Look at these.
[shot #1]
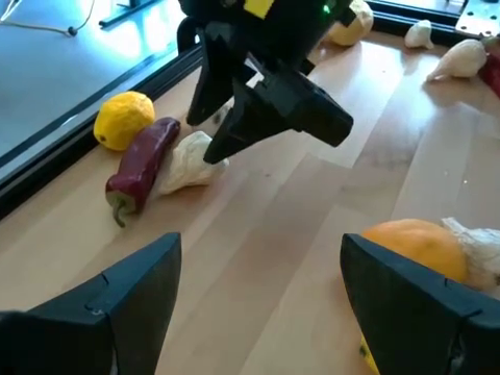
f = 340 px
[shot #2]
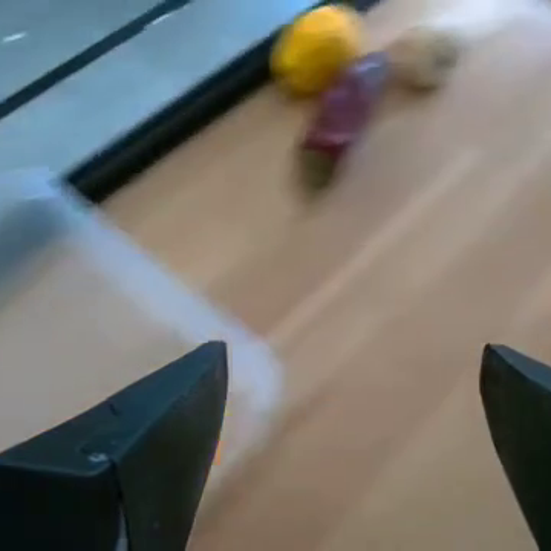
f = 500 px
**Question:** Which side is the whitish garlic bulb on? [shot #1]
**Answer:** Right.

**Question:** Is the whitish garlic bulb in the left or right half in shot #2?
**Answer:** Right.

